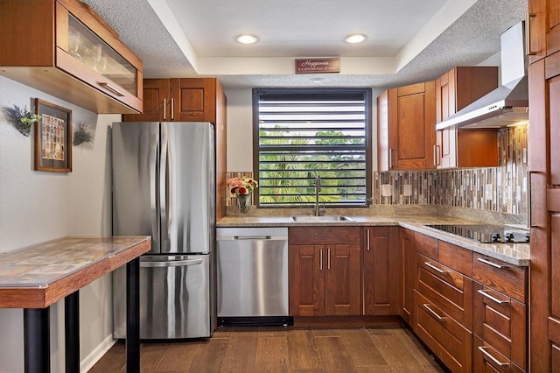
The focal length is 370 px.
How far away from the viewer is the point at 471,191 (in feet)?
11.1

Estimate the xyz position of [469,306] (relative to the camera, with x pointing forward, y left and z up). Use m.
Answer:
(2.14, -1.09, -0.68)

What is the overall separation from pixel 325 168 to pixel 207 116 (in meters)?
1.38

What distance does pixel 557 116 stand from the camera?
4.84 ft

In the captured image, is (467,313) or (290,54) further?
(290,54)

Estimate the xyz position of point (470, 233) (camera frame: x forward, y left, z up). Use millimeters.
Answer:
(2426, -1237, -304)

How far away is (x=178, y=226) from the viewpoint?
3012mm

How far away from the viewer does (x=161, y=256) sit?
9.85 feet

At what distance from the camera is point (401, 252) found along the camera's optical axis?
3.28 m

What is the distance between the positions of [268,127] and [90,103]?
1.91 meters

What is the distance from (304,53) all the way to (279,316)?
234cm

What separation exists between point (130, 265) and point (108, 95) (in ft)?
3.27

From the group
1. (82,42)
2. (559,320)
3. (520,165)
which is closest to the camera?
(559,320)

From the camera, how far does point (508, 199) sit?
2869 mm

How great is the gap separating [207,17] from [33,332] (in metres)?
2.19

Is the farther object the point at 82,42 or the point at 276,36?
the point at 276,36

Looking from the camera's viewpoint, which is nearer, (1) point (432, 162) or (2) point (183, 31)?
(2) point (183, 31)

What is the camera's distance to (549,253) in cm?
153

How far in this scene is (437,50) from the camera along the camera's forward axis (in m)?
2.86

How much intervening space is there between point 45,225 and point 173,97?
1.59m

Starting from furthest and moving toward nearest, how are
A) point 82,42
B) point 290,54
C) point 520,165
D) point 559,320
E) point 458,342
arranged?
point 290,54
point 520,165
point 458,342
point 82,42
point 559,320

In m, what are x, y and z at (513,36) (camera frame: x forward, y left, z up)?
(2.37, -1.48, 0.95)

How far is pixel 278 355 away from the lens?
2781mm
